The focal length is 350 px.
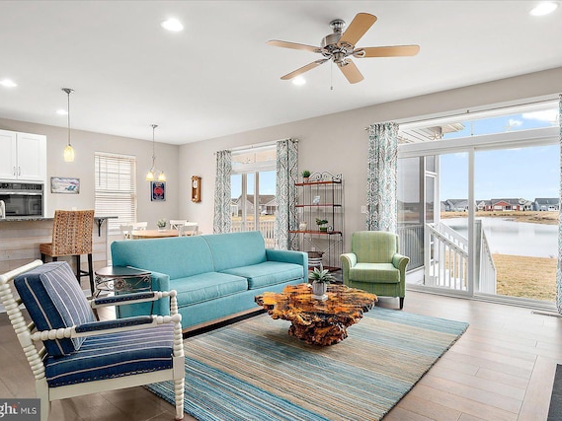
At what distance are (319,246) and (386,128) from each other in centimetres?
230

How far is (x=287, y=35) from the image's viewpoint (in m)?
3.31

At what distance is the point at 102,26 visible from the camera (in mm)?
3133

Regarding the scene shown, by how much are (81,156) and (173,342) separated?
640cm

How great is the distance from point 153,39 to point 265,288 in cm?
281

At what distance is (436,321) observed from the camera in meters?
3.69

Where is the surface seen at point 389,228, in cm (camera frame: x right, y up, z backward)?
(163, -27, -521)

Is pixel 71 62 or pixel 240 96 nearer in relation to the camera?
pixel 71 62

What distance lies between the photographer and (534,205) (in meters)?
4.40

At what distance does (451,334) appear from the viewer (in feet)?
10.8

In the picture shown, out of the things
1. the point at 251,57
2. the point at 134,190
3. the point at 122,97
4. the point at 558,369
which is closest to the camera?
the point at 558,369

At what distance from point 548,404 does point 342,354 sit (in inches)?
54.1

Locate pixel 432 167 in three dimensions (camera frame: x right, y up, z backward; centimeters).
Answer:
(228, 65, -520)

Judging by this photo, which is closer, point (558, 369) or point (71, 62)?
point (558, 369)

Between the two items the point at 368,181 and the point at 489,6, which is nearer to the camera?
the point at 489,6

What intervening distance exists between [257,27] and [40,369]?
9.82ft

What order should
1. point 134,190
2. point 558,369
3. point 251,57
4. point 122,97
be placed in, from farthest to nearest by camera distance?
1. point 134,190
2. point 122,97
3. point 251,57
4. point 558,369

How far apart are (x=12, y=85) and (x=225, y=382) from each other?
4.68 m

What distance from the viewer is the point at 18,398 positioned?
225cm

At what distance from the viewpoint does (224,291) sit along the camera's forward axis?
11.7 ft

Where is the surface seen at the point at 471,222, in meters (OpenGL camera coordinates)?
(2.65, -0.17, -4.80)

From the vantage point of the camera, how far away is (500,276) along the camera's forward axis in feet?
15.3

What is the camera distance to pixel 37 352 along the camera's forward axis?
1.79 meters
